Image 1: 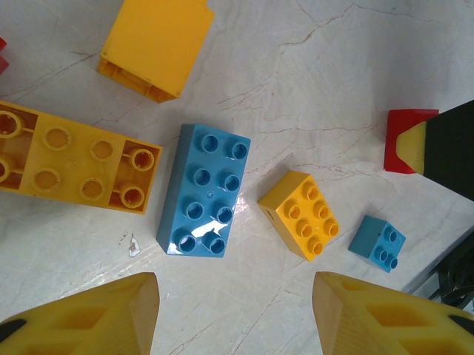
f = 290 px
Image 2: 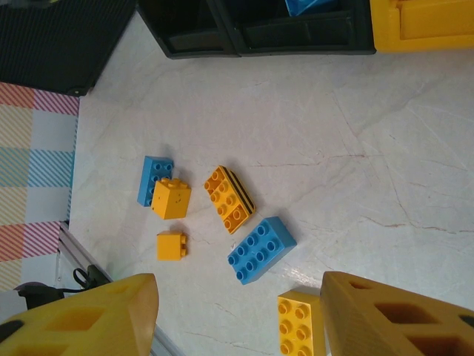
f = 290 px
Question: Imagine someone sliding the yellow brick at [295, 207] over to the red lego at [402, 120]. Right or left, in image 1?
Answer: right

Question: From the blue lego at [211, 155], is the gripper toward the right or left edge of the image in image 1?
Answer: right

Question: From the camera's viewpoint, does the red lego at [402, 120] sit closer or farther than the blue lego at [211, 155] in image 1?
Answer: farther

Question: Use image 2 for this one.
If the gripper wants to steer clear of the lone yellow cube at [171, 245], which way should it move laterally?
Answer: right

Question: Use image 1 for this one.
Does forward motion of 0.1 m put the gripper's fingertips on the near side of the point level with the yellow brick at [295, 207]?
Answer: no

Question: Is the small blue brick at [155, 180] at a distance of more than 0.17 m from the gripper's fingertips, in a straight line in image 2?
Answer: yes

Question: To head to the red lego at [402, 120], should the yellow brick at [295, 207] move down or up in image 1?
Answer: up

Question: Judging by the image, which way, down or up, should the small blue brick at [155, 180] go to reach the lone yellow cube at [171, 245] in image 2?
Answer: down

